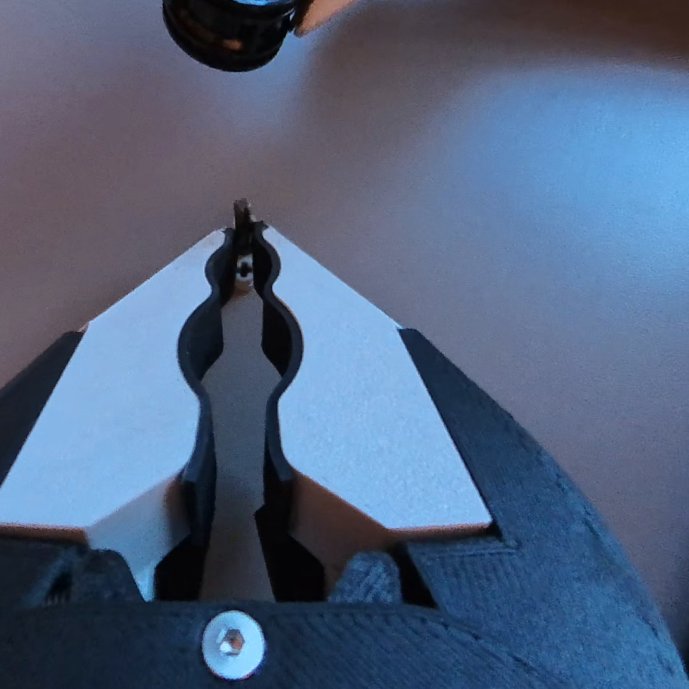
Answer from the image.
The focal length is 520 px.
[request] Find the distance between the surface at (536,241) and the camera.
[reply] Approximately 183 millimeters.
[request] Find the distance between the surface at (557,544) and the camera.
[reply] Approximately 71 millimeters.
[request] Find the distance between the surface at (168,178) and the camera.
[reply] Approximately 165 millimeters.
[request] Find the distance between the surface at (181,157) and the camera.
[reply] Approximately 168 millimeters.
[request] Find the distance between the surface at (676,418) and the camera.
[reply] Approximately 175 millimeters.
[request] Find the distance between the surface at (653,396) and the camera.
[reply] Approximately 176 millimeters.
